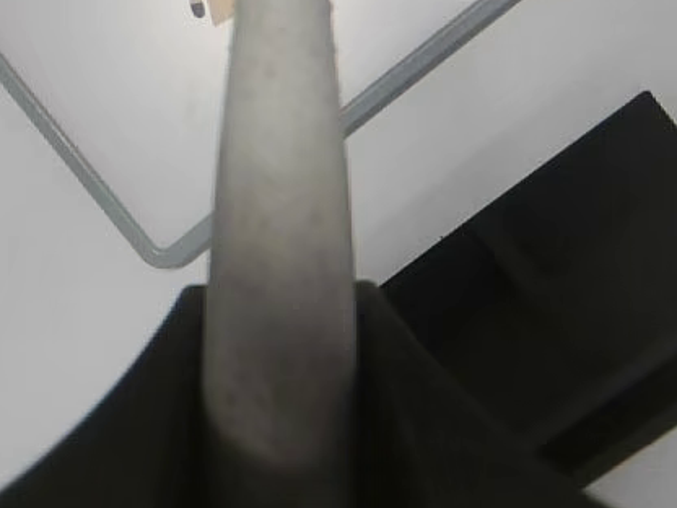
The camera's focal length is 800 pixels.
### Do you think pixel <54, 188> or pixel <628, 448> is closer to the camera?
pixel <628, 448>

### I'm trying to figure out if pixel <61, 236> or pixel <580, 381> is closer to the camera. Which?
pixel <580, 381>

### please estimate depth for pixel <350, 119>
12.0 inches

